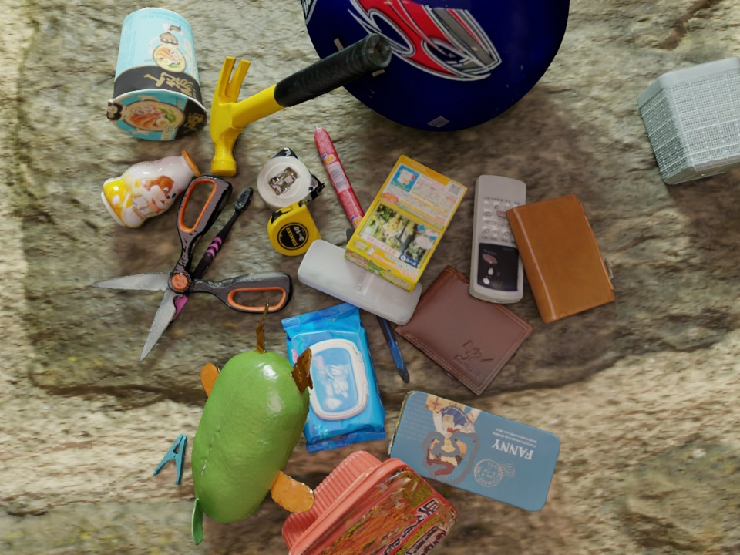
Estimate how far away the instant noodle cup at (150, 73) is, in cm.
80.9
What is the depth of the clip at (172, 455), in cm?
78.9
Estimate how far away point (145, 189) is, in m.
0.78
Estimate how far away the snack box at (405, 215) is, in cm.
79.3
